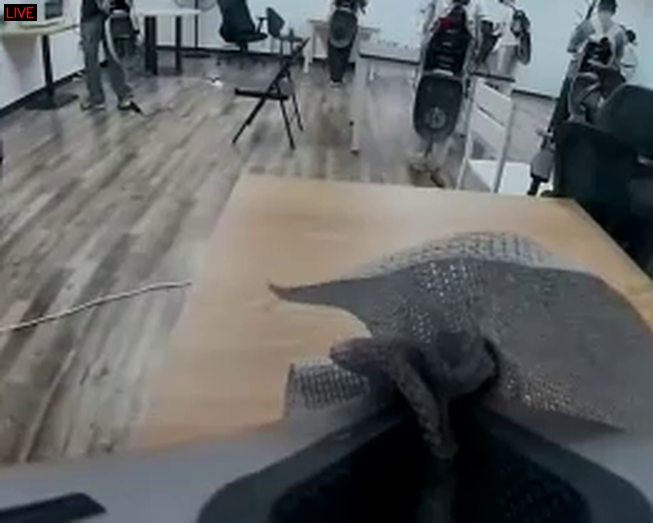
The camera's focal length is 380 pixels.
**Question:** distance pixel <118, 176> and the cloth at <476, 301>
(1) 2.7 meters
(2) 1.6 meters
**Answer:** (1)

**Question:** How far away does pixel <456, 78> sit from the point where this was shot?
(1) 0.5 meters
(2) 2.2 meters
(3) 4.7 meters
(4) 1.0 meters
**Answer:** (2)

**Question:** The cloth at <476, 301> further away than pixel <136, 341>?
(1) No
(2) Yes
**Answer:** (1)

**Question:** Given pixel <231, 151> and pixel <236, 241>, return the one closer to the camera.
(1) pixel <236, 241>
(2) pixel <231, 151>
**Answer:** (1)

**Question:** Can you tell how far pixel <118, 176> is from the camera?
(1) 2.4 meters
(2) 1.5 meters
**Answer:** (1)

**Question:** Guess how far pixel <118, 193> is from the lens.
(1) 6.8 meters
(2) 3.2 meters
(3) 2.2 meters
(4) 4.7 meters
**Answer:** (3)

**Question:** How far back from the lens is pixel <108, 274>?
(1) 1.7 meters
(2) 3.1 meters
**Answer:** (1)

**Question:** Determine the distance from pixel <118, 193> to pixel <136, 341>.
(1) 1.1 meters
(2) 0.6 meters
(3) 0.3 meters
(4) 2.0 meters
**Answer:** (1)

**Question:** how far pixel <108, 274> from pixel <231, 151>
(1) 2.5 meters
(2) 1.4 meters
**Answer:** (2)

